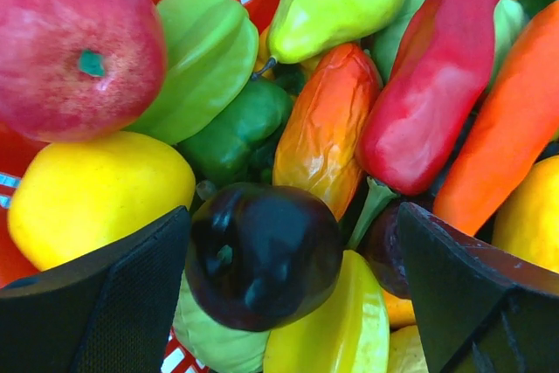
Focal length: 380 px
The camera is separated from the long orange vegetable located at (558, 54) by 18.6cm.
With respect to the fingers, the food located at (265, 246) is located on the left.
The left-right offset of the yellow fruit located at (100, 185) with respect to the end effector is 7.7cm left.
The lateral shift required before the jaws line up with the long orange vegetable located at (558, 54) is 13.1cm right.
